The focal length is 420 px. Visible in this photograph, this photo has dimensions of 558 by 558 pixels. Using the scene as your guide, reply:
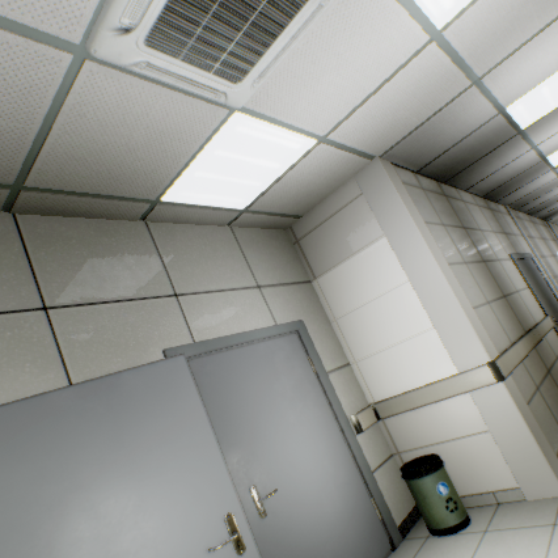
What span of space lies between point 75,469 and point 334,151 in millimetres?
3082

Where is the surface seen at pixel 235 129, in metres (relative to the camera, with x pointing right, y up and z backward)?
(-0.31, 1.00, -2.86)

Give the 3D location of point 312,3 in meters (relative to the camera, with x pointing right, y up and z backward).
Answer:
(0.15, 1.35, -2.16)

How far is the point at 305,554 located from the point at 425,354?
207cm

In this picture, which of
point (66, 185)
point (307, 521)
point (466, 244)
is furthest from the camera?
point (466, 244)

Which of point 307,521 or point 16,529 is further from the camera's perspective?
point 307,521

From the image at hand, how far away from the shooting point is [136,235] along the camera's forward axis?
3.29m

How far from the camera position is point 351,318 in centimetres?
450

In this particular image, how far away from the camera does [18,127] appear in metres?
2.08

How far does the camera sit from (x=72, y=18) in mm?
1745

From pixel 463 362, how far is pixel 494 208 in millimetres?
5076

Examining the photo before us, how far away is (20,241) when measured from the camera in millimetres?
2572

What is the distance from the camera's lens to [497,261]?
5945 mm

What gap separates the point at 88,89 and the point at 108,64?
0.16m

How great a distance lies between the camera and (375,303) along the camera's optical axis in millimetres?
4327

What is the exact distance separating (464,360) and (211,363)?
226 centimetres

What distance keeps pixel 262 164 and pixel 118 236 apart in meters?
1.27

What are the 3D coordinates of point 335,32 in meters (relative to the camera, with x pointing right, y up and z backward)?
(0.31, 1.39, -2.48)

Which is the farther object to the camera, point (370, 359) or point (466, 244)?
point (466, 244)

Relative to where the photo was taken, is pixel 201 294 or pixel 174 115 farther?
pixel 201 294

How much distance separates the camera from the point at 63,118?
2.16 metres

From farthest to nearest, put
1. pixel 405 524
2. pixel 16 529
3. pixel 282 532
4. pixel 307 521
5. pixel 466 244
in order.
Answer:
1. pixel 466 244
2. pixel 405 524
3. pixel 307 521
4. pixel 282 532
5. pixel 16 529

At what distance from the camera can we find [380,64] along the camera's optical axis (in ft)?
9.63
